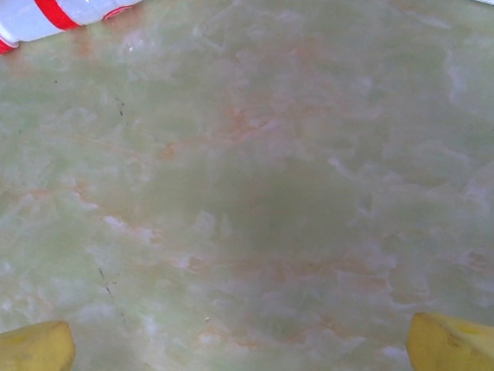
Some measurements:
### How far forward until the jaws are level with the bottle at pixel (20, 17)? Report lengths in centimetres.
Approx. 20.3 cm.

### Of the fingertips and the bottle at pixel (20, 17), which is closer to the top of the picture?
The bottle at pixel (20, 17).

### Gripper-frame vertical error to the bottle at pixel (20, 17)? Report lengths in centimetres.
9.2 cm up.

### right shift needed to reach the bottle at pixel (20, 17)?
No.

